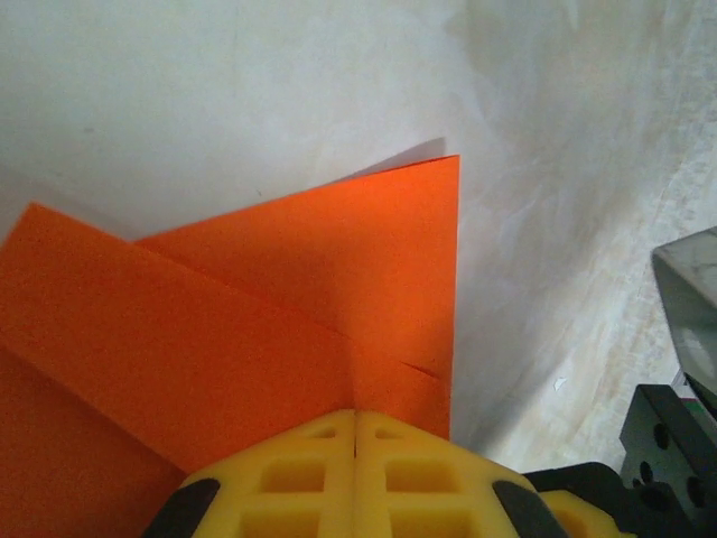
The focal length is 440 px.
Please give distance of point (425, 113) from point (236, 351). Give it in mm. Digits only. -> 58
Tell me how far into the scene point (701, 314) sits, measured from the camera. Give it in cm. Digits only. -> 7.4
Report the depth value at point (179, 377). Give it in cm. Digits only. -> 6.3
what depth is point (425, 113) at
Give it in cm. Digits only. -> 8.8
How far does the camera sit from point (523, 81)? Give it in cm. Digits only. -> 11.1
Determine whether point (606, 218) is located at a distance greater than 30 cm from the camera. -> no
